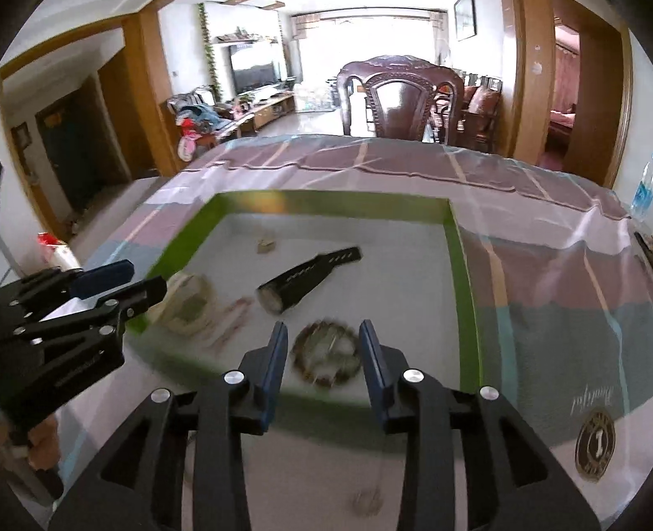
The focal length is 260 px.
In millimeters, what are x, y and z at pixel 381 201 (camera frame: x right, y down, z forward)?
(57, -67, 261)

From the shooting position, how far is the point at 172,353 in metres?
0.221

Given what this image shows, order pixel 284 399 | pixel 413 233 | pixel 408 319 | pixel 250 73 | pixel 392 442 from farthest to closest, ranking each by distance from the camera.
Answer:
pixel 250 73
pixel 413 233
pixel 408 319
pixel 284 399
pixel 392 442

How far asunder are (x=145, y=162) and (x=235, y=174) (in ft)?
11.685

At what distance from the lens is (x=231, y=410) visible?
0.207ft

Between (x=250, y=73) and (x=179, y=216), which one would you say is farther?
(x=250, y=73)

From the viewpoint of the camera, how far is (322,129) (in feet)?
10.374

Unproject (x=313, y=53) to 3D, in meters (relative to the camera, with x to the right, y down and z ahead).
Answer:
(-0.263, -4.495, 4.104)

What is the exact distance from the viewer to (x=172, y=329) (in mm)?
210

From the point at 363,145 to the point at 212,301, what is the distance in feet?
1.592

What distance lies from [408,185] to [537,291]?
0.881 ft

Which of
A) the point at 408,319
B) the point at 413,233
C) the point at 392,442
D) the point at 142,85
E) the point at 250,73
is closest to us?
the point at 392,442

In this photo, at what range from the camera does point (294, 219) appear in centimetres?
30.0

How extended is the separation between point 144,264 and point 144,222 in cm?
15.8

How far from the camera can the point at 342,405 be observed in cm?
17.9

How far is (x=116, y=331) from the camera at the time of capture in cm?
8.8

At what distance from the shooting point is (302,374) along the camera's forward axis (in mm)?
200

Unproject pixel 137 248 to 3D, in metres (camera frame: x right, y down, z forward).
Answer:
(-0.333, -0.029, 0.364)

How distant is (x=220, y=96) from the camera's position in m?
3.004

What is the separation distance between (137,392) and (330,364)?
204 mm

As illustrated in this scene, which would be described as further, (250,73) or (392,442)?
(250,73)

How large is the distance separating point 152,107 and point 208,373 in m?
3.320

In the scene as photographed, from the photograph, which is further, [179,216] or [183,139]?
[183,139]
